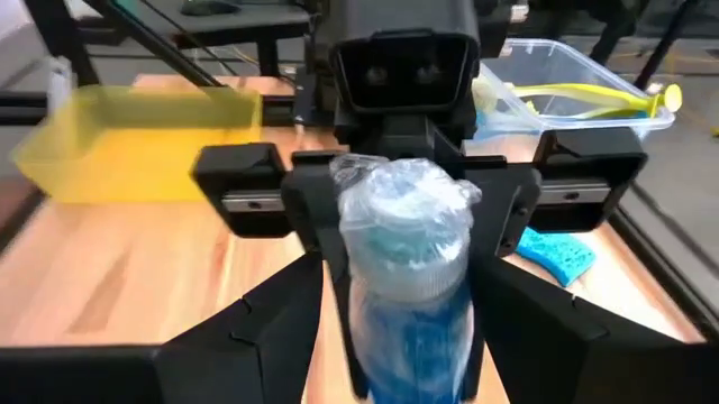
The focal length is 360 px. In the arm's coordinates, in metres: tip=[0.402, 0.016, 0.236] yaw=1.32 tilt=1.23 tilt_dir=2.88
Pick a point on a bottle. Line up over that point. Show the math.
Bottle: at (406, 223)
Where the gripper would land: (401, 264)
Gap right in the image ≈ -0.002 m
Gap up in the image ≈ -0.007 m (measured in the arm's xy plane; from this camera angle, the point appears above the landing spot)
Image right, in the arm's axes = (cos(yaw), sin(yaw)) = (cos(1.32), sin(1.32)) = (0.248, 0.969)
Image up, in the arm's axes = (-sin(yaw), cos(yaw)) = (-0.969, 0.248)
Move = gap right × image right + gap up × image up = -0.002 × (0.248, 0.969) + (-0.007) × (-0.969, 0.248) = (0.006, -0.004) m
New position = tip + move = (0.402, 0.016) + (0.006, -0.004) = (0.408, 0.012) m
Length of the move = √(0.006² + (-0.004)²) = 0.007 m
Already lined up (within 0.02 m)? 0.007 < 0.02, so yes
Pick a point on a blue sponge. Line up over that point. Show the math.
Blue sponge: at (557, 251)
Where the gripper would land: (401, 264)
Gap right in the image ≈ 0.216 m
Gap up in the image ≈ 0.212 m
Image right, in the arm's axes = (cos(yaw), sin(yaw)) = (cos(1.32), sin(1.32)) = (0.248, 0.969)
Image up, in the arm's axes = (-sin(yaw), cos(yaw)) = (-0.969, 0.248)
Move = gap right × image right + gap up × image up = 0.216 × (0.248, 0.969) + 0.212 × (-0.969, 0.248) = (-0.152, 0.262) m
New position = tip + move = (0.402, 0.016) + (-0.152, 0.262) = (0.250, 0.278) m
Length of the move = √((-0.152)² + 0.262²) = 0.303 m
Already lined up (within 0.02 m)? 0.303 ≥ 0.02, so no
